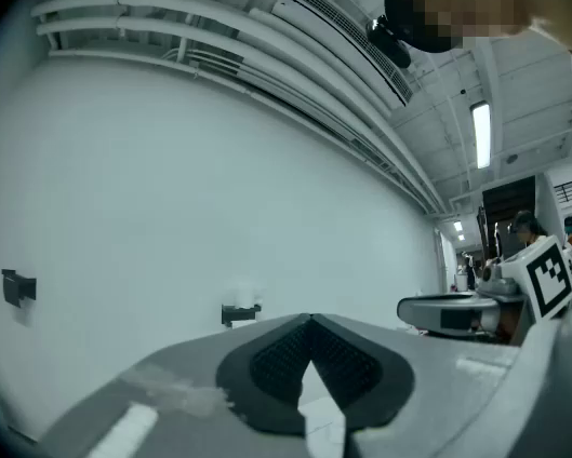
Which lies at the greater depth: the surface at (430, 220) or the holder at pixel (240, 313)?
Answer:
surface at (430, 220)
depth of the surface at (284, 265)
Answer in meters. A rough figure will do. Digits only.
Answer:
0.93
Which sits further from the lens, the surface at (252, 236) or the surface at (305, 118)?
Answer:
surface at (305, 118)
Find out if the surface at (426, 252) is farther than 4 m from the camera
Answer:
no
